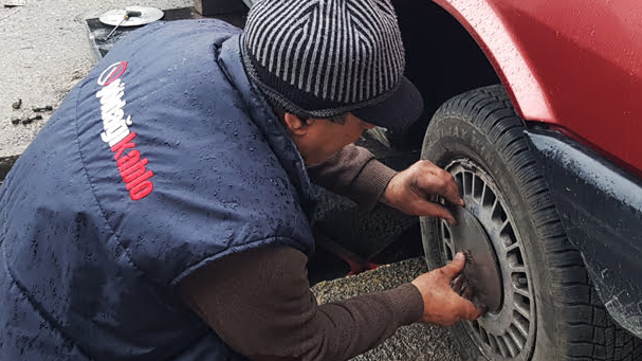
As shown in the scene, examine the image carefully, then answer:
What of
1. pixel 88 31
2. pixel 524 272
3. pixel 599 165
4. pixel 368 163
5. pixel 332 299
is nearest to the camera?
pixel 599 165

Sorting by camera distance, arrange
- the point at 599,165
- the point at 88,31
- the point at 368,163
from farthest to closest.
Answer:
the point at 88,31 > the point at 368,163 > the point at 599,165

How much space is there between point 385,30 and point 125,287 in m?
0.62

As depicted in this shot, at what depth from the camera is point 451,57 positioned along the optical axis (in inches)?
87.6

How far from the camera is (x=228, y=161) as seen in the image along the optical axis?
5.15ft

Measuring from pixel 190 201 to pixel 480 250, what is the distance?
68 cm

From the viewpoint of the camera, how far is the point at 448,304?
1.87 meters

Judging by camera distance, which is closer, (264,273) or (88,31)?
(264,273)

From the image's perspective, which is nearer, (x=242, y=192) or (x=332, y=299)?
(x=242, y=192)

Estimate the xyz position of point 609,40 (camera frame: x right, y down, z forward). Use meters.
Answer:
(0.45, -0.22, 1.40)

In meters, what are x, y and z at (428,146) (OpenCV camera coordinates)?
(0.24, -0.08, 2.04)

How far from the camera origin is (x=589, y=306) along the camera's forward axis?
5.39 ft

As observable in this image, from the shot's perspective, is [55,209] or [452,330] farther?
[452,330]

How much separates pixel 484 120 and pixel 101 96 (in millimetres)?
726

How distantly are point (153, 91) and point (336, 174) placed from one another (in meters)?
0.59

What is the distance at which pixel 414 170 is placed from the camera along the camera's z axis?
2.06 m

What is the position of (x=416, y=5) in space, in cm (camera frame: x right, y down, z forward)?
(22, -40, 210)

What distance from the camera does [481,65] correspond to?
2153mm

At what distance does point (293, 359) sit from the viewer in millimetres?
1714

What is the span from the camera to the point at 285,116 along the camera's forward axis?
164cm

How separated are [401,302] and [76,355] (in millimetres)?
607

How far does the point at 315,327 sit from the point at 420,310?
10.4 inches

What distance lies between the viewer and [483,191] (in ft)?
6.16
